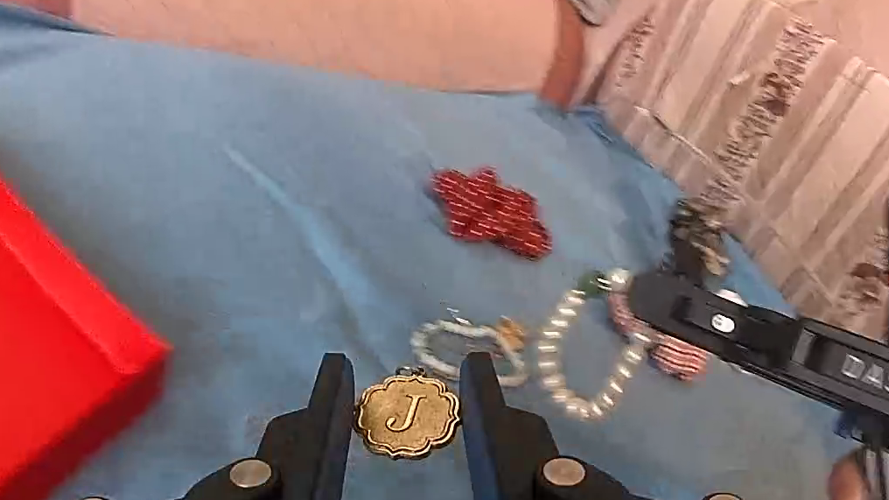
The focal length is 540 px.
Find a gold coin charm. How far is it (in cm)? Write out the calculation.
Pixel: (409, 413)
Opposite edges: (364, 439), (450, 392)
Span in the image = √((450 - 364)² + (439 - 392)²) = 98 px
Real span ≈ 2.2 cm
Depth = focal length × real span / span in the image = 540 × 2.2 / 98 = 12.1 cm
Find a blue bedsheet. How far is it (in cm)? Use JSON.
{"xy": [254, 204], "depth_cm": 32.7}
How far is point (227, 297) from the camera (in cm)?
26.1
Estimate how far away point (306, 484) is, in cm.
7.6
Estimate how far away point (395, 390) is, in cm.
11.7
